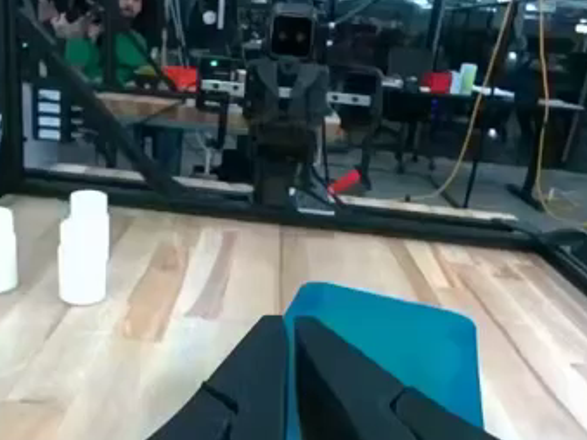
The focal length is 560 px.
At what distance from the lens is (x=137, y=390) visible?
0.384 metres

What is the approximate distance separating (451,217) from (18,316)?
1.992 feet

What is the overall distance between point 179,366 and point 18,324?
14.3 centimetres

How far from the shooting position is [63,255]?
1.556ft

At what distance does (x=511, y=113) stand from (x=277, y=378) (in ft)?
16.886

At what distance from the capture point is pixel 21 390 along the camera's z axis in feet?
1.195

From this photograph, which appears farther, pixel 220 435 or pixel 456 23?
pixel 456 23

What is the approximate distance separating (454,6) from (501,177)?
147.4 cm

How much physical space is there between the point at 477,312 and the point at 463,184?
4.268 meters

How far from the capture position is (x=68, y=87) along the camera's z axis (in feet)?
2.394

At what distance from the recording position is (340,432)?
0.069m

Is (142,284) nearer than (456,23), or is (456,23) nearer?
(142,284)

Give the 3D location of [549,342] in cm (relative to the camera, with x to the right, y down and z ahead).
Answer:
(23.9, 11.5, 54.4)

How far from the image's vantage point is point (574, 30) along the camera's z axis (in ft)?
15.397

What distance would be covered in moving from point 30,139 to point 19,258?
0.810 feet

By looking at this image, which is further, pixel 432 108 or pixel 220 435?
pixel 432 108

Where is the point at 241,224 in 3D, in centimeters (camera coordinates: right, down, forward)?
(-7.1, 0.6, 74.7)

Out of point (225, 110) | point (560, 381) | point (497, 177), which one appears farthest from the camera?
point (497, 177)

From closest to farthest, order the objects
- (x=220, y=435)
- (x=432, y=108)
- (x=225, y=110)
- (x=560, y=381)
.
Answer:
1. (x=220, y=435)
2. (x=560, y=381)
3. (x=225, y=110)
4. (x=432, y=108)

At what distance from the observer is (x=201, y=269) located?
23.35 inches

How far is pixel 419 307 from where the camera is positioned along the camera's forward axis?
40.1cm

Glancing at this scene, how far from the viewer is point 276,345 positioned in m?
0.089

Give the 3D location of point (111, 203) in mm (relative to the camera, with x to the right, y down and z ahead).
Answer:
(-248, -22, 749)
